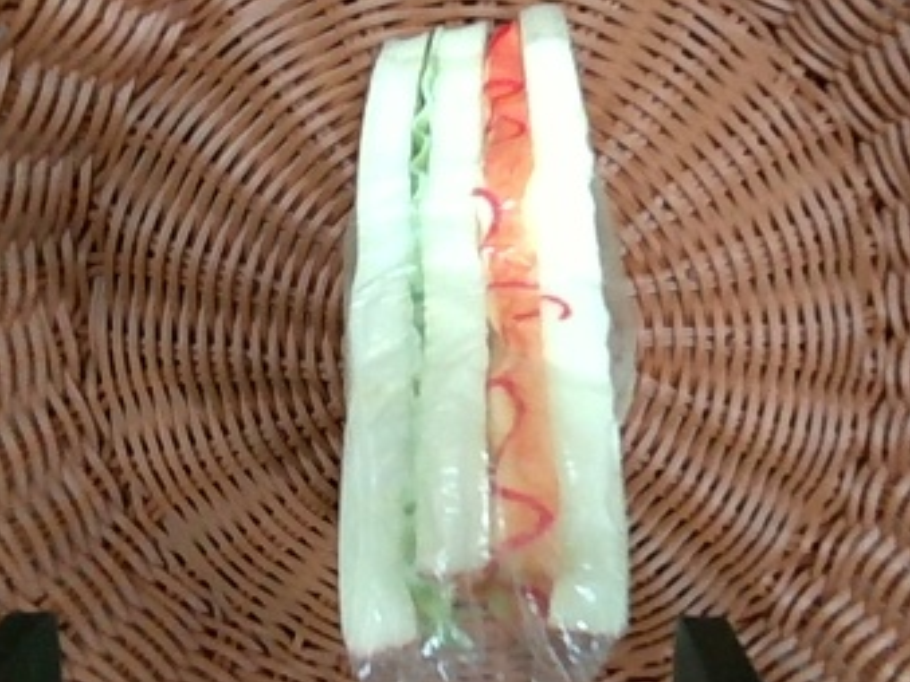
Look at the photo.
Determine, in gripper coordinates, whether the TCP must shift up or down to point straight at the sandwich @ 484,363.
up

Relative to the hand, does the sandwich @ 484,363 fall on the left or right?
right

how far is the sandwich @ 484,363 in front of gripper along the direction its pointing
roughly 3.0 cm

